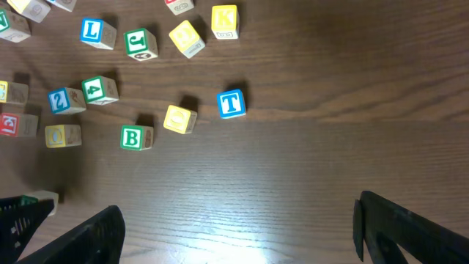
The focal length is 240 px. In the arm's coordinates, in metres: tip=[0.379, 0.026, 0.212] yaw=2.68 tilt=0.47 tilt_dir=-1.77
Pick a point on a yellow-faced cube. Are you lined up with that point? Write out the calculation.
Yellow-faced cube: at (179, 120)
Going straight down, the gripper lands at: (255, 162)
Gap right in the picture: about -0.092 m
Gap up in the picture: about 0.053 m
Picture right, in the arm's axes = (cos(yaw), sin(yaw)) = (cos(2.68), sin(2.68)) = (-0.895, 0.445)
Picture up, in the arm's axes = (-sin(yaw), cos(yaw)) = (-0.445, -0.895)
Move = gap right * picture right + gap up * picture up = -0.092 * (-0.895, 0.445) + 0.053 * (-0.445, -0.895) = (0.059, -0.088) m
Target = tip + move = (0.379, 0.026) + (0.059, -0.088) = (0.438, -0.062) m
Length of the move = sqrt(0.059^2 + (-0.088)^2) = 0.106 m
Lined up (within 0.02 m)? 0.106 >= 0.02, so no
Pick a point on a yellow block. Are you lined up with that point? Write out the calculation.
Yellow block: at (185, 36)
Going straight down, the gripper lands at: (255, 162)
Gap right in the picture: about -0.085 m
Gap up in the picture: about 0.157 m
Picture right, in the arm's axes = (cos(yaw), sin(yaw)) = (cos(2.68), sin(2.68)) = (-0.895, 0.445)
Picture up, in the arm's axes = (-sin(yaw), cos(yaw)) = (-0.445, -0.895)
Move = gap right * picture right + gap up * picture up = -0.085 * (-0.895, 0.445) + 0.157 * (-0.445, -0.895) = (0.006, -0.178) m
Target = tip + move = (0.379, 0.026) + (0.006, -0.178) = (0.385, -0.152) m
Length of the move = sqrt(0.006^2 + (-0.178)^2) = 0.178 m
Lined up (within 0.02 m)? 0.178 >= 0.02, so no
